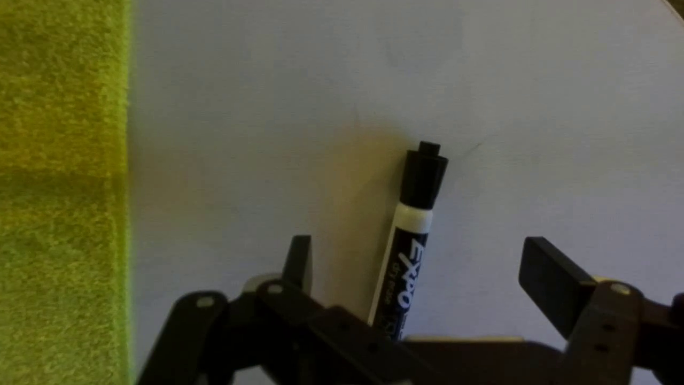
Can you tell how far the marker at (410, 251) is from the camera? approx. 17.7 cm
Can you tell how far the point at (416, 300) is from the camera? approx. 20.1 cm
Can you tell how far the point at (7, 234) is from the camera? approx. 15.1 cm
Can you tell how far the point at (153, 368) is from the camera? approx. 8.4 cm
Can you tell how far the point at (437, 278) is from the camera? approx. 20.0 cm
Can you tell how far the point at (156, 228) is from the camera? approx. 16.5 cm
